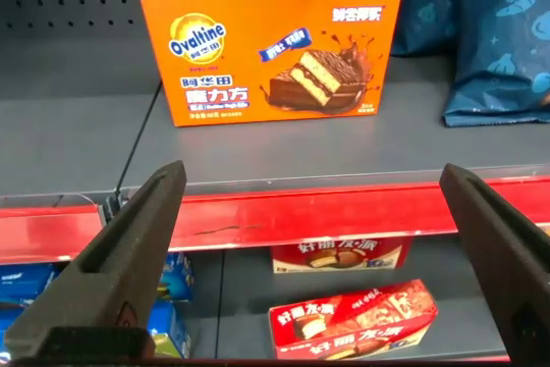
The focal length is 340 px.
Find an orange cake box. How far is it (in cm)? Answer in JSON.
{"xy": [269, 60], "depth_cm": 26.3}
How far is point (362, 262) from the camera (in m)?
0.617
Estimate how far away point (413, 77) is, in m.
0.355
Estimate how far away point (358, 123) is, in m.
0.296
